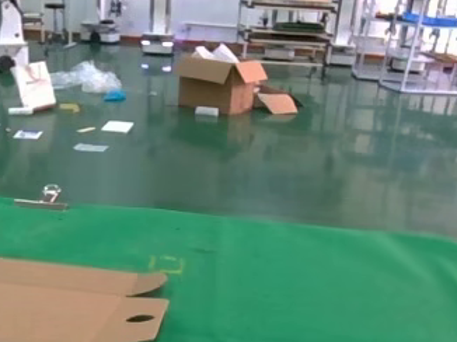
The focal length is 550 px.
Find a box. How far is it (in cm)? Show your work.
Location: (212, 83)
Edge pixels: (180, 83), (254, 88)
Apparent span = √((254 - 180)² + (88 - 83)²) = 74 px
Real span ≈ 55.1 cm
Distance = focal length × real span / apparent span = 550 × 55.1 / 74 = 409.5 cm
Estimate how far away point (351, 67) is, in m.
5.579
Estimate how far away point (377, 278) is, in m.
0.623
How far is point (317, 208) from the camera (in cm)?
266.4
